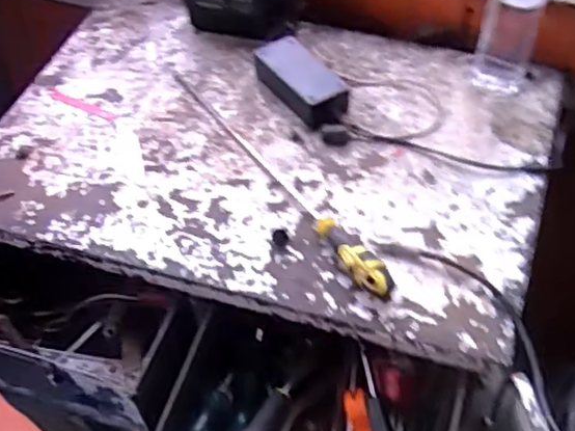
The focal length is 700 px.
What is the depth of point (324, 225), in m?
0.710
